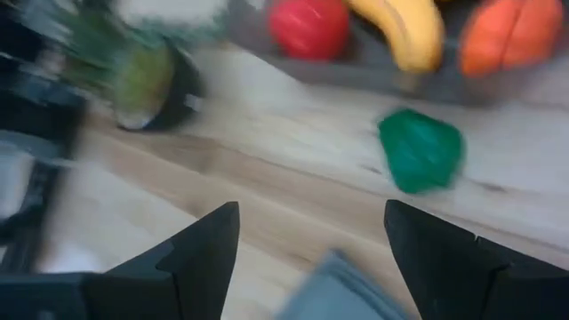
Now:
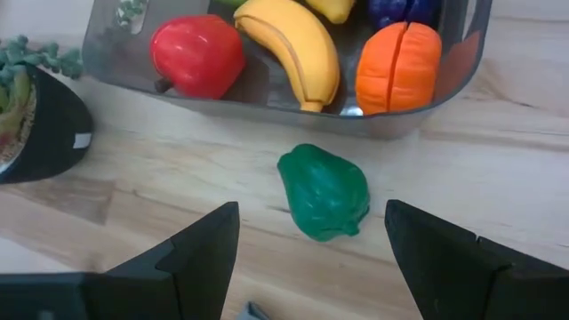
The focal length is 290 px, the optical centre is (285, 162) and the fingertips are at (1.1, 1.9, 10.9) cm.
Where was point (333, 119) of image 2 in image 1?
[437, 81]
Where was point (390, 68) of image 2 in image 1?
[507, 30]
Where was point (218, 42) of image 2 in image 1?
[329, 15]
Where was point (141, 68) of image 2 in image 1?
[259, 37]
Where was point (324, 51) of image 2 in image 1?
[432, 17]
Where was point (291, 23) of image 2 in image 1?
out of view
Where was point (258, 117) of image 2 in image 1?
[358, 82]
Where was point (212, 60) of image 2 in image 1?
[321, 31]
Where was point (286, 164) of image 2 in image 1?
[387, 122]
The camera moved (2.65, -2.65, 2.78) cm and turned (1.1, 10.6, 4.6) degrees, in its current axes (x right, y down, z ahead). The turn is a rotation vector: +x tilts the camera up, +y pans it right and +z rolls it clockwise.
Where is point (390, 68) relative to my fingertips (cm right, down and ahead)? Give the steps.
Same point in image 1: (507, 30)
Lens distortion: small
Without the rotation = (507, 30) rotated by (-1.1, -10.6, -4.6) degrees = (421, 37)
Parallax in x = 421 - 390 = 31 px
Pixels from centre = 421 - 285 = 136 px
Depth = (focal length * move right - pixels from centre * move ahead) / parallax = (290 * 2.65 - 136 * 2.78) / 31 = (768.5 - 378.08) / 31 = 390.42 / 31 = 12.6 cm
Right of the camera = (x - centre x) * depth / focal length = (390 - 285) * 12.6 / 290 = 4.6 cm
Down from the camera = (y - centre y) * depth / focal length = (68 - 162) * 12.6 / 290 = -4.1 cm
From the fingertips = (right, down, depth) - fingertips = (4.6, -4.1, 12.6) - (1.1, 1.9, 10.9) = (3.5, -6.0, 1.7) cm
Would closing now pinch that exact spot? no
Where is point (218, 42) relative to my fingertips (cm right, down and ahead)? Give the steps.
Same point in image 1: (329, 15)
Lens distortion: small
Without the rotation = (329, 15) rotated by (-1.1, -10.6, -4.6) degrees = (263, 22)
Parallax in x = 263 - 218 = 45 px
Pixels from centre = 263 - 285 = -22 px
Depth = (focal length * move right - pixels from centre * move ahead) / parallax = (290 * 2.65 - (-22) * 2.78) / 45 = (768.5 - (-61.16)) / 45 = 829.66 / 45 = 18.4 cm
Right of the camera = (x - centre x) * depth / focal length = (218 - 285) * 18.4 / 290 = -4.3 cm
Down from the camera = (y - centre y) * depth / focal length = (42 - 162) * 18.4 / 290 = -7.6 cm
From the fingertips = (right, down, depth) - fingertips = (-4.3, -7.6, 18.4) - (1.1, 1.9, 10.9) = (-5.4, -9.5, 7.5) cm
Would closing now pinch that exact spot? no
